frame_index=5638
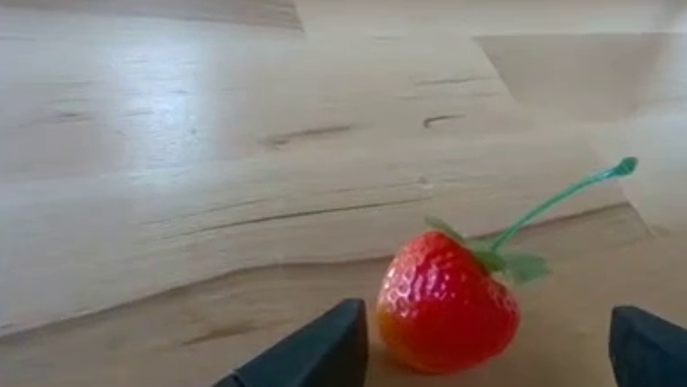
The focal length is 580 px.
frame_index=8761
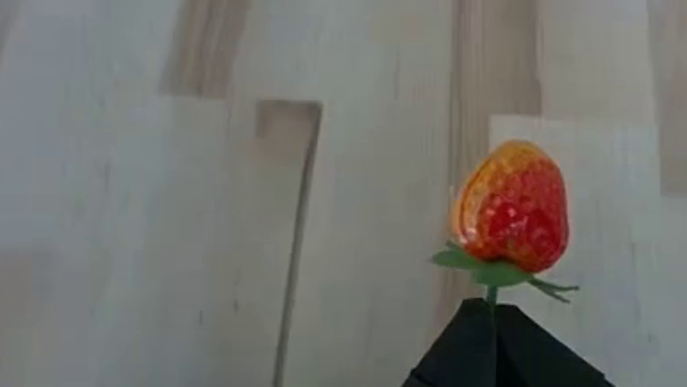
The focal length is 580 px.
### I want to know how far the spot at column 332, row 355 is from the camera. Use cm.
12.8 cm

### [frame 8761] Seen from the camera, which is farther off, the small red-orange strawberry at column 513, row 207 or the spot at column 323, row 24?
The spot at column 323, row 24

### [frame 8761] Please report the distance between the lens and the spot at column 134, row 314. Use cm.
13.8 cm

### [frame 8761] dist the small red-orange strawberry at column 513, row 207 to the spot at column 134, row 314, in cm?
8.9 cm

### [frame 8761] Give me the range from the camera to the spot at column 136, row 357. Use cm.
13.4 cm

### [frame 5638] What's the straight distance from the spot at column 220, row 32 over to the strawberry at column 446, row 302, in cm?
10.5 cm

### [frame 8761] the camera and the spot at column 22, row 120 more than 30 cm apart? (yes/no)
No

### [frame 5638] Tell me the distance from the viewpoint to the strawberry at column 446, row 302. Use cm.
9.6 cm

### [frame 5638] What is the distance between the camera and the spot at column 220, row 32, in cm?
16.5 cm

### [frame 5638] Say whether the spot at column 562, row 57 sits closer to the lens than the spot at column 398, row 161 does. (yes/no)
No

